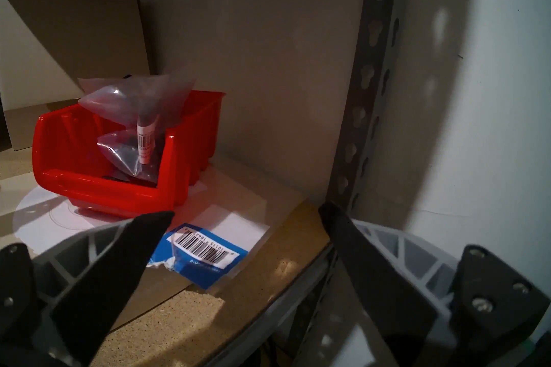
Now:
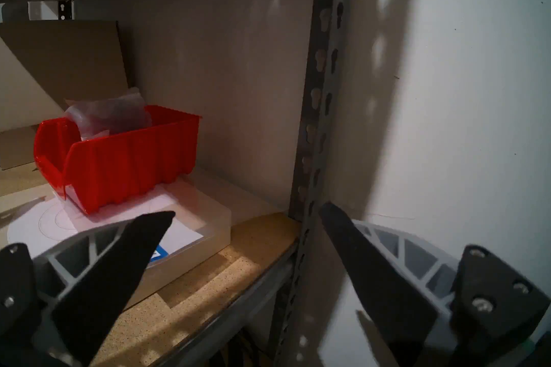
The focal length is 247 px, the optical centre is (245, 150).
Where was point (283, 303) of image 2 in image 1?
[312, 302]
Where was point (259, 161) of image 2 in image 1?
[292, 148]
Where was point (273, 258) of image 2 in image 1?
[311, 256]
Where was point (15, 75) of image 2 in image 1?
[29, 50]
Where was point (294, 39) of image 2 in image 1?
[342, 9]
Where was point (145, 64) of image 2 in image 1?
[167, 42]
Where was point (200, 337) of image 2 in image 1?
[233, 346]
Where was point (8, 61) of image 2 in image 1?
[22, 35]
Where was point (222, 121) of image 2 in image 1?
[252, 102]
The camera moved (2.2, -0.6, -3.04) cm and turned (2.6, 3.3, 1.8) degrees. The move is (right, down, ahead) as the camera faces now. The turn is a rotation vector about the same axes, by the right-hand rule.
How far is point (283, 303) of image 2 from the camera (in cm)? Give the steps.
In image 1: (312, 302)
Lens distortion: too large to triangulate
Estimated depth ≈ 32.8 cm
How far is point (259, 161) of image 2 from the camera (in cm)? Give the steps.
In image 1: (292, 148)
Lens distortion: small
Corrected for the turn = (292, 148) rotated by (-2.6, -3.3, -1.8) degrees = (278, 158)
Parallax in x = 278 − 259 = 19 px
Pixels from centre = 278 − 245 = 33 px
Depth = (focal length × move right − pixels from centre × move ahead) / parallax = (247 × 2.2 − 33 × (-3.04)) / 19 = (543.4 − (-100.32)) / 19 = 643.72 / 19 = 33.9 cm
